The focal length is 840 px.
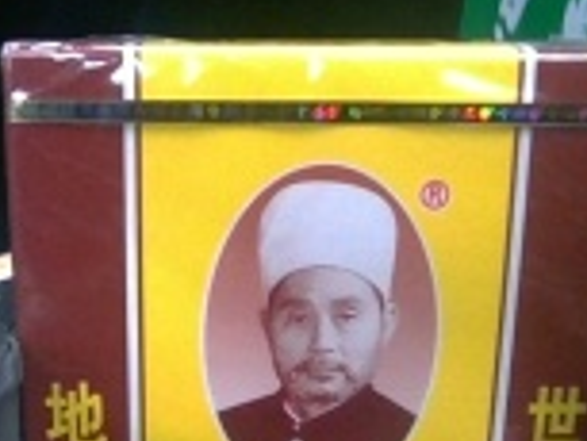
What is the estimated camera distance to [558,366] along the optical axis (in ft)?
0.27

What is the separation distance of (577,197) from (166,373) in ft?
0.14

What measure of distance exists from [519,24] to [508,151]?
94mm

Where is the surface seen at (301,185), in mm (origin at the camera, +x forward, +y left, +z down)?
(77, -1, -3)

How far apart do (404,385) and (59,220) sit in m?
0.04

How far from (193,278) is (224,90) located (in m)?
0.02

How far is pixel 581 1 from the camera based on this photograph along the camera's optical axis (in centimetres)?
14.3

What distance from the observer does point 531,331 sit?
0.08 meters

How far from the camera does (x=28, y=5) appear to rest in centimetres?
108.2

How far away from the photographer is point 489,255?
79 mm

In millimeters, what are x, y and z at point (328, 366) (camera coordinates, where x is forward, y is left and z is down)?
(80, -3, 14)

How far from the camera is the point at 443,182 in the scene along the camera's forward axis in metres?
0.08

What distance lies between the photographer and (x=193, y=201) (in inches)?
3.00

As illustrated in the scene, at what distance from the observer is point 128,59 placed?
0.07m

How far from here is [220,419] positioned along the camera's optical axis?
0.262ft

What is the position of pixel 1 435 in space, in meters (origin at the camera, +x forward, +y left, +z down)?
(0.073, 0.027, 0.020)
